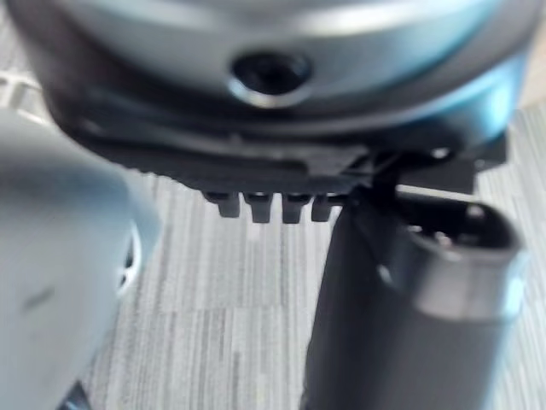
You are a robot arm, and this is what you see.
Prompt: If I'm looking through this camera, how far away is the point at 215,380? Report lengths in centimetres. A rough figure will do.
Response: Looks like 52 cm.

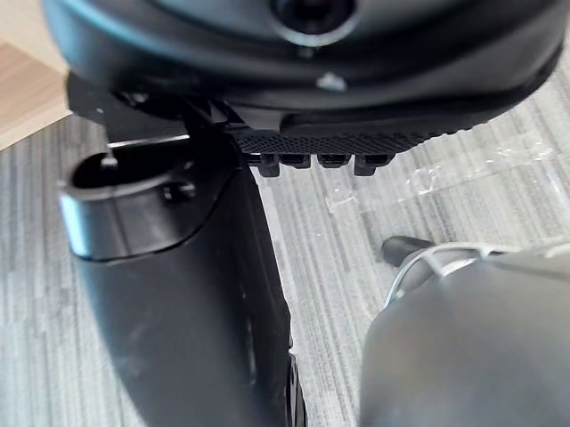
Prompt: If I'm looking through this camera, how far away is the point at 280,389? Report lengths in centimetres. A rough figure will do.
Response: Looks like 7 cm.

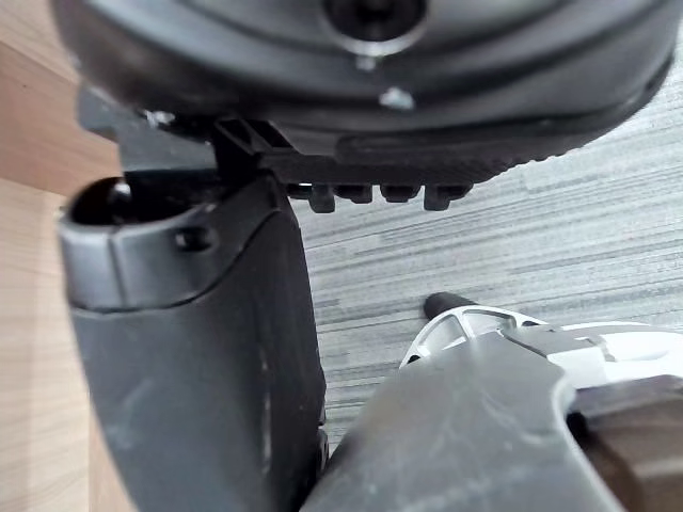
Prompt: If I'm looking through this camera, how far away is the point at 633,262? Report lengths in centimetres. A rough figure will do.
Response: Looks like 50 cm.

